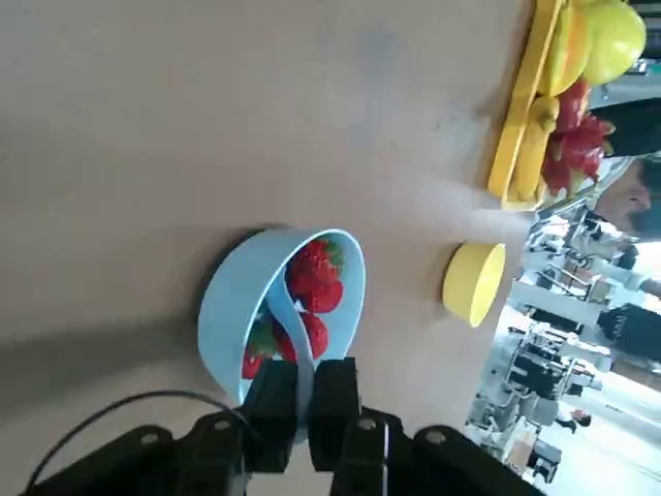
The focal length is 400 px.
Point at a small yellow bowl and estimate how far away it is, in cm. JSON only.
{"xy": [476, 268], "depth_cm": 49.3}
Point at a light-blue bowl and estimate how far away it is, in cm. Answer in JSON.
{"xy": [249, 276], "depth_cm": 19.7}
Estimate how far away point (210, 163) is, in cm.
20.4
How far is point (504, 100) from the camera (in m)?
0.513
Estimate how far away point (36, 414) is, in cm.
17.3
